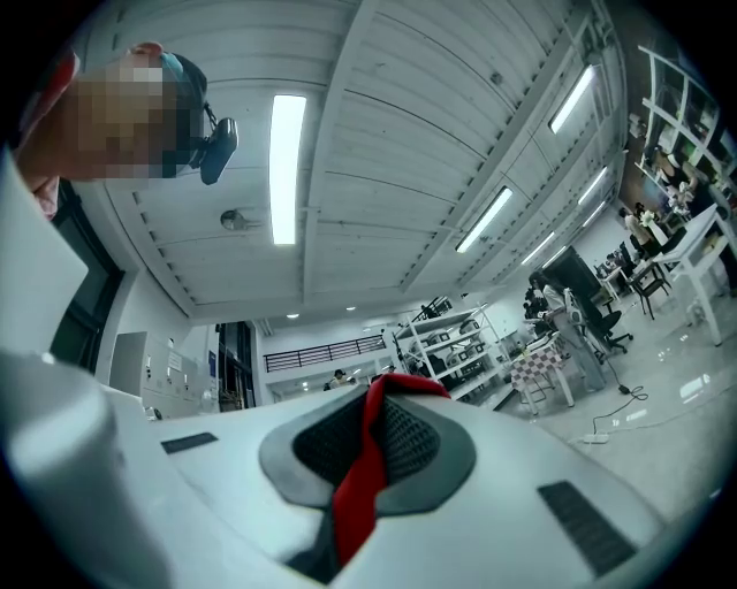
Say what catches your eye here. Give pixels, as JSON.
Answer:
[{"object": "tablecloth", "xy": [537, 367]}]

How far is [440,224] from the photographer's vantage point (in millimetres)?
2421

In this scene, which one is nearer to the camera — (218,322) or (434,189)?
(434,189)

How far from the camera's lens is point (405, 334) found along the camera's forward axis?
9.406 ft

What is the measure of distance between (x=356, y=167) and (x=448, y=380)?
3.49 metres

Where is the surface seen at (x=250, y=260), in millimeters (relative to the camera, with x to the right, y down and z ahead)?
(-1508, -470, 1874)

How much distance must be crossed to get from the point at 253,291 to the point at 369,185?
2167 mm

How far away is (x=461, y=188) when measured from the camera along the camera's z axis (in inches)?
76.16

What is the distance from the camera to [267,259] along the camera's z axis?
1.97 m

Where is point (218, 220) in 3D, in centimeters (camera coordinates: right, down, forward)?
(-154.0, -78.4, 131.3)

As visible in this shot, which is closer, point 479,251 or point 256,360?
point 479,251

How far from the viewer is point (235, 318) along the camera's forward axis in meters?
2.24

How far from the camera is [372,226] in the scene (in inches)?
82.58

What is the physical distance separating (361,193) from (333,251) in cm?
84.6

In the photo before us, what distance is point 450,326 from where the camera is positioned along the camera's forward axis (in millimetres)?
3502

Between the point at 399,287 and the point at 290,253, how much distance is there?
2.24m

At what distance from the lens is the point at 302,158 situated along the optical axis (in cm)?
120.5

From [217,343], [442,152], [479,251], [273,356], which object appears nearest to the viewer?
[442,152]
